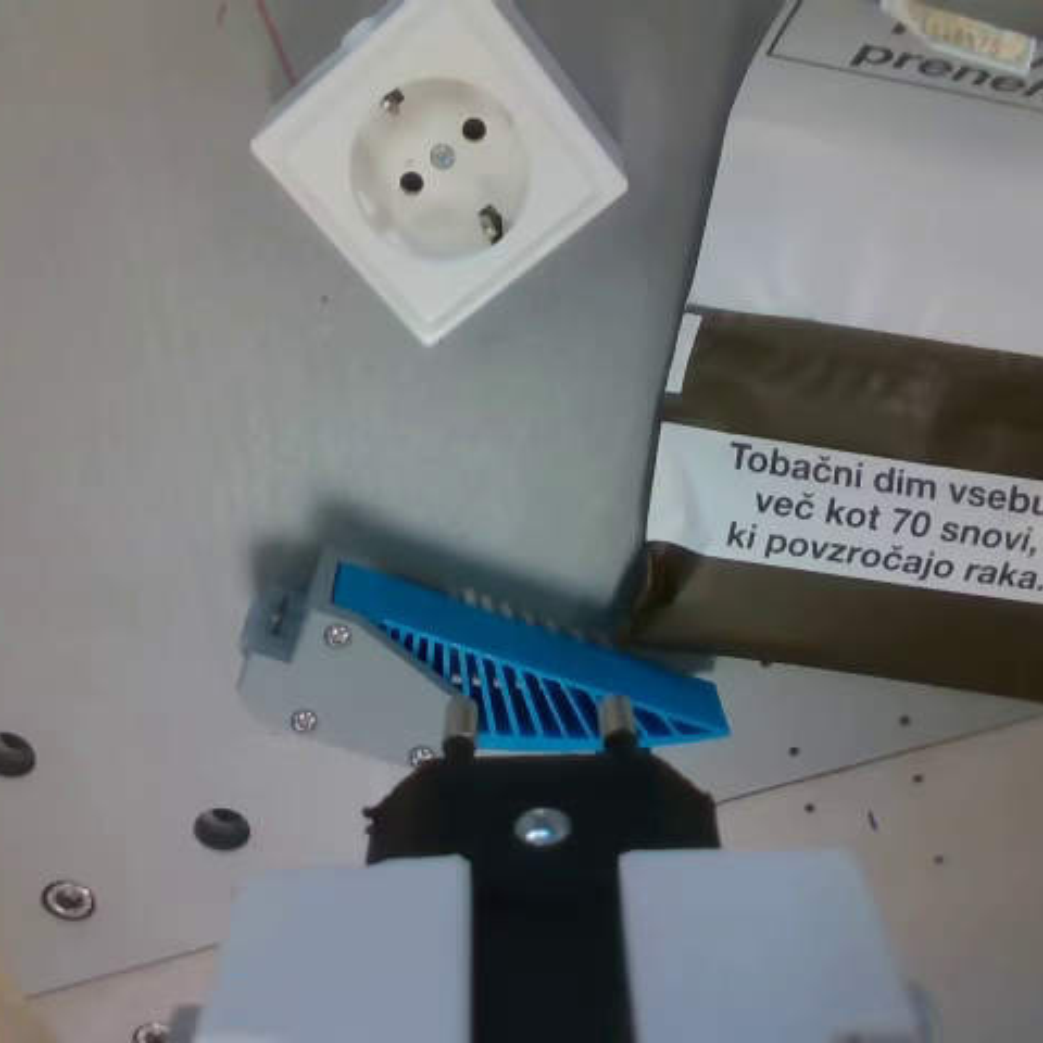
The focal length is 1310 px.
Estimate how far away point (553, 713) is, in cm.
38.1
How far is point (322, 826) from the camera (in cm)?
44.1
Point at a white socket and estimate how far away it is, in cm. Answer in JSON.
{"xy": [437, 146], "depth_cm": 30.5}
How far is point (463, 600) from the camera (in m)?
0.40
